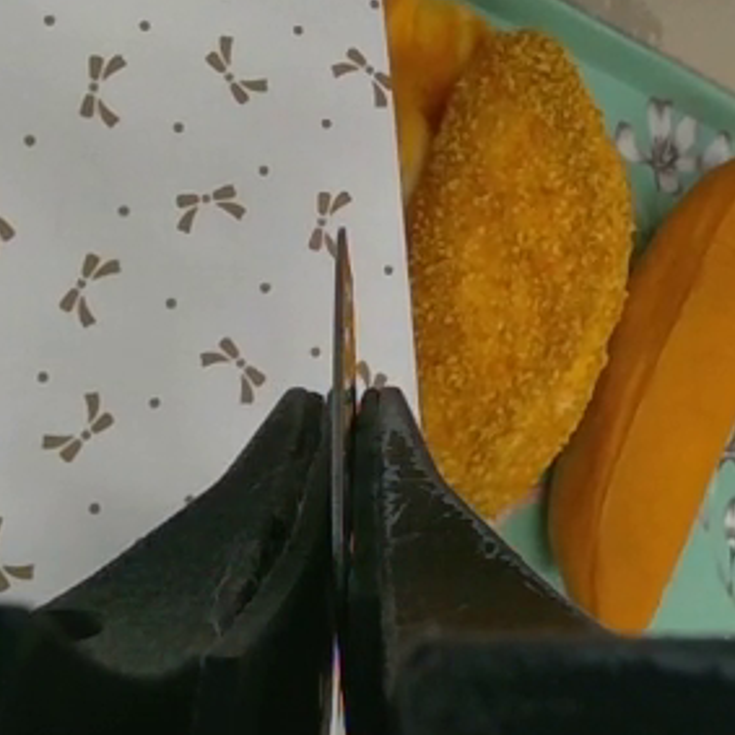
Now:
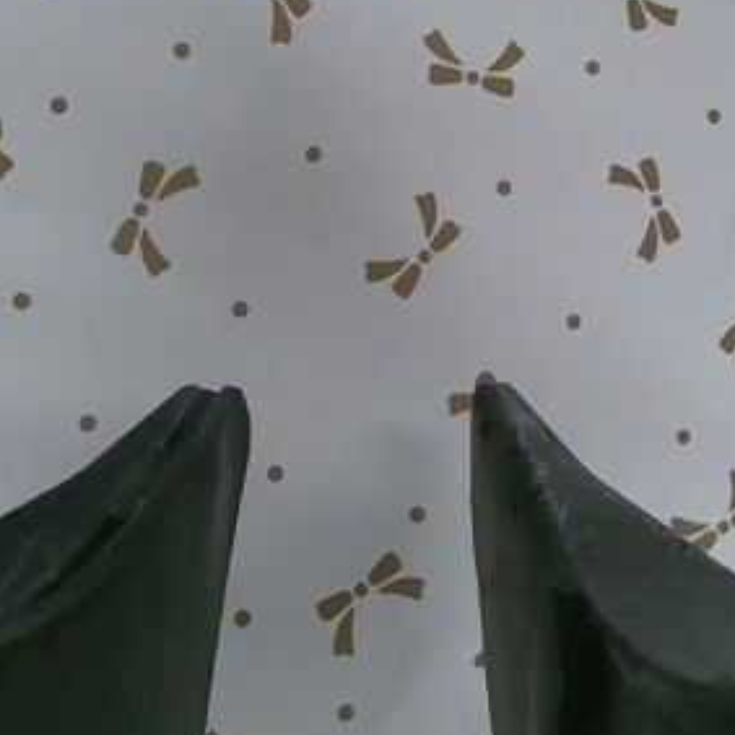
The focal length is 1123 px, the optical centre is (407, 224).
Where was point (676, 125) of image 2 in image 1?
[0, 153]
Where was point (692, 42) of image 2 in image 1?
[2, 90]
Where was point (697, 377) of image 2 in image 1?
[47, 333]
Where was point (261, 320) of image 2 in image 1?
out of view
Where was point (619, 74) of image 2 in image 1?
out of view
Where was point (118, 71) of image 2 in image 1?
out of view
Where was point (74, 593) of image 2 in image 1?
on the gripper
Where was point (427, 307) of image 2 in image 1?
out of view
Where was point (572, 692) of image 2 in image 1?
on the gripper
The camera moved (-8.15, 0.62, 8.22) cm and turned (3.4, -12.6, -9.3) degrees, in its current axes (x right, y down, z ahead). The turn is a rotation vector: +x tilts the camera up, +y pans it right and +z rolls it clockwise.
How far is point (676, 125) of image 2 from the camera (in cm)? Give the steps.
In image 1: (0, 153)
Lens distortion: small
Without the rotation = (0, 153) rotated by (-3.4, 12.6, 9.3) degrees = (273, 180)
Parallax in x = 273 - 676 = -403 px
Pixels from centre = 273 - 407 = -134 px
Depth = (focal length * move right - pixels from centre * move ahead) / parallax = (1123 * (-8.15) - (-134) * 8.22) / (-403) = (-9152.45 - (-1101.48)) / (-403) = -8050.97 / (-403) = 20.0 cm
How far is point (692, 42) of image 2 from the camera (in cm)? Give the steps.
In image 1: (2, 90)
Lens distortion: small
Without the rotation = (2, 90) rotated by (-3.4, 12.6, 9.3) degrees = (285, 121)
Parallax in x = 285 - 692 = -407 px
Pixels from centre = 285 - 407 = -122 px
Depth = (focal length * move right - pixels from centre * move ahead) / parallax = (1123 * (-8.15) - (-122) * 8.22) / (-407) = (-9152.45 - (-1002.84)) / (-407) = -8149.61 / (-407) = 20.0 cm
